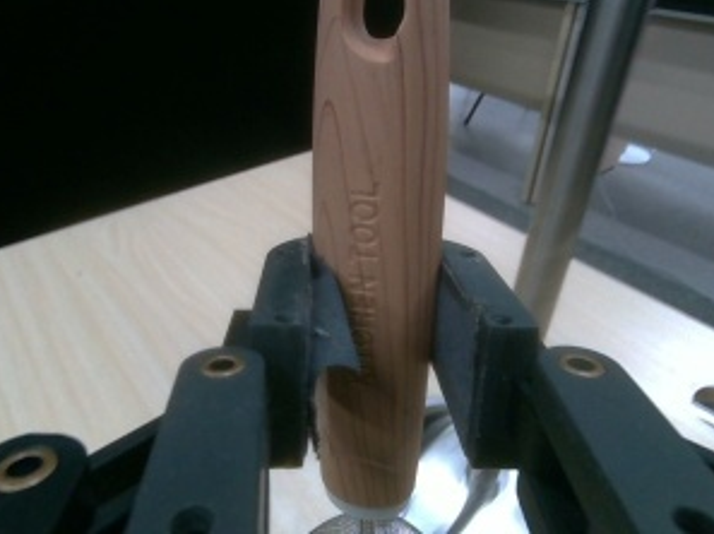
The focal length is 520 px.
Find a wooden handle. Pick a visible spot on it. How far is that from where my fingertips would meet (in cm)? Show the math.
Where the fingertips would meet: pixel (362, 275), depth ≈ 11.2 cm
Wooden handle: pixel (381, 75), depth ≈ 8.6 cm
Forward = object depth - fingertip depth = 8.6 - 11.2 = -2.6 cm
Right of the fingertips ≈ 0.1 cm
Down from the fingertips ≈ -3.5 cm
Distance = sqrt(forward^2 + right^2 + down^2) = sqrt((-2.6)^2 + 0.1^2 + (-3.5)^2) = 4.4 cm
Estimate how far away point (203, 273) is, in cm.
48.8
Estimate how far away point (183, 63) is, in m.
1.204
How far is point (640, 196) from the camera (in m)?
1.782
